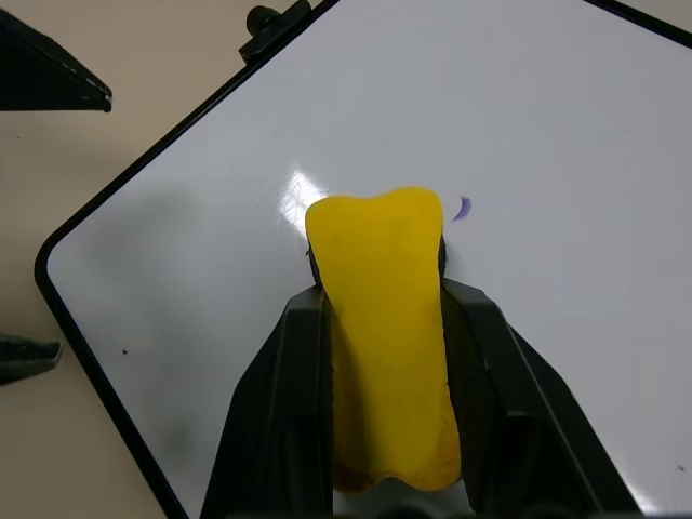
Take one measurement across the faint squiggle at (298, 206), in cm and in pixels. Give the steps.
Actual span ≈ 1.5 cm
Endpoints: (290, 223), (311, 181)
Span in the image = √((311 - 290)² + (223 - 181)²) = 47 px
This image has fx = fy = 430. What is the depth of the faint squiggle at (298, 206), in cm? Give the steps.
Depth = focal length · actual span / span in the image = 430 · 1.5 / 47 = 13.7 cm
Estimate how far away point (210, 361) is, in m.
0.117
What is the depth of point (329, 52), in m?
0.148
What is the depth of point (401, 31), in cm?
14.5
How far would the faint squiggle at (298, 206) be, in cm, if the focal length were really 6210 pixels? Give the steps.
Depth = focal length · actual span / span in the image = 6210 · 1.5 / 47 = 198.2 cm
